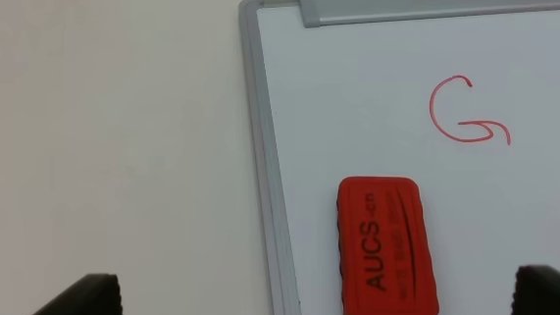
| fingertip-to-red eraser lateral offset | 5 cm right |
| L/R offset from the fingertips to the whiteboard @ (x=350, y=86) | 4 cm right |
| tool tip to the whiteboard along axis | 39 cm |
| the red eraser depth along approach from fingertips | 20 cm |
